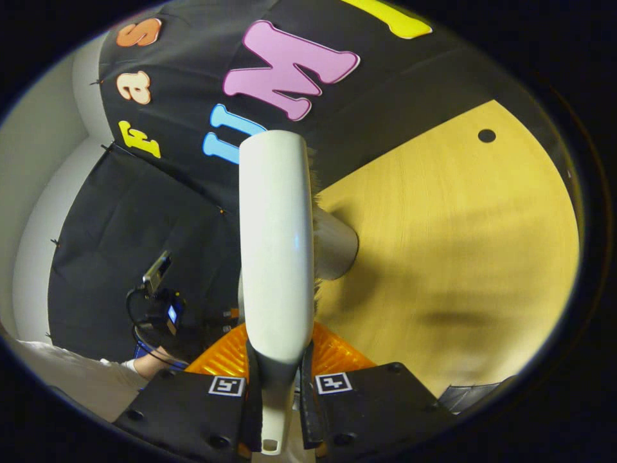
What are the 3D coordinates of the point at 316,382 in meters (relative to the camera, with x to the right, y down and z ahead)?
(0.006, 0.064, 0.058)

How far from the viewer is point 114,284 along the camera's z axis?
0.809 meters

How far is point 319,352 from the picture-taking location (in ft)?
0.292

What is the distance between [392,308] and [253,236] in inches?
15.42

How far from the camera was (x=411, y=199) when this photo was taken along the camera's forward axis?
18.83 inches

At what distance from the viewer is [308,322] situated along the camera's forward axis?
0.094 meters

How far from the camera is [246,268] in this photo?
9.1cm

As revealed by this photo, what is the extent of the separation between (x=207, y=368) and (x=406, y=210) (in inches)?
20.52

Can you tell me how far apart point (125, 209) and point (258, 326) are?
3.822 ft

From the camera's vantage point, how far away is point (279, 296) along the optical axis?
0.089m

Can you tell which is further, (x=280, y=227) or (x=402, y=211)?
(x=402, y=211)

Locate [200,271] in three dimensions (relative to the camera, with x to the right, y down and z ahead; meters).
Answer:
(-0.600, 0.258, 1.016)

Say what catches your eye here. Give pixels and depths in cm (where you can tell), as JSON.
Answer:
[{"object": "white broom", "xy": [275, 244], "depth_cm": 8.9}, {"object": "yellow desktop", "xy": [458, 244]}]

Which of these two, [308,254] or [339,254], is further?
[339,254]

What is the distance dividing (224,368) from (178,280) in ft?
3.875

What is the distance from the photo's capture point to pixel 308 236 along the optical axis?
0.313 ft

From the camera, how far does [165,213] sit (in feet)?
2.819

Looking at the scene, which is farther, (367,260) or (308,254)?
(367,260)
